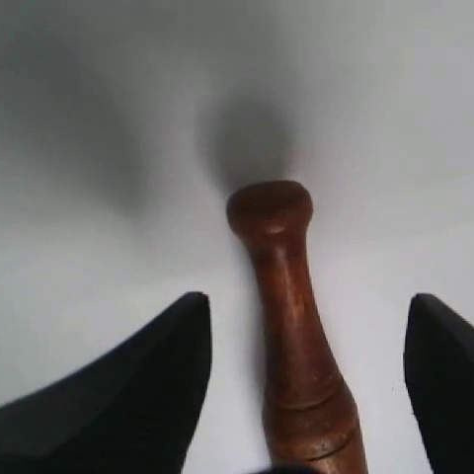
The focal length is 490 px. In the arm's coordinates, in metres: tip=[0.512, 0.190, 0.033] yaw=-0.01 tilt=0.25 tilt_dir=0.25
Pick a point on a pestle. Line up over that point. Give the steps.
Pestle: at (295, 346)
Going straight down, the gripper lands at: (289, 312)
Offset right in the image: about 0.001 m
Offset up in the image: about -0.011 m
Image right, in the arm's axes = (cos(yaw), sin(yaw)) = (cos(-0.01), sin(-0.01)) = (1.000, -0.010)
Image up, in the arm's axes = (-sin(yaw), cos(yaw)) = (0.010, 1.000)
Move = offset right * image right + offset up * image up = 0.001 * (1.000, -0.010) + (-0.011) * (0.010, 1.000) = (0.001, -0.011) m
Goal = tip + move = (0.512, 0.190) + (0.001, -0.011) = (0.513, 0.179) m
Length of the move = sqrt(0.001^2 + (-0.011)^2) = 0.011 m
Lined up to begin with (within 0.02 m)? 0.011 < 0.02, so yes
